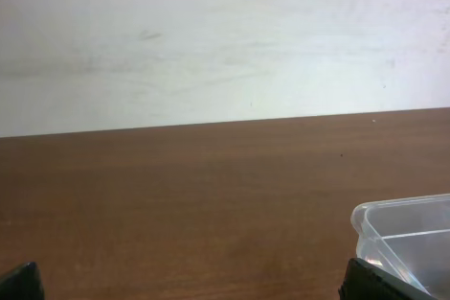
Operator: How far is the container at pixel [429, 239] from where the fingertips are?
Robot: Roughly 258 mm.
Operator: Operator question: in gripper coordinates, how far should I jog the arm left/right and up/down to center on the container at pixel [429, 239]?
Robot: Right 197 mm, down 96 mm.
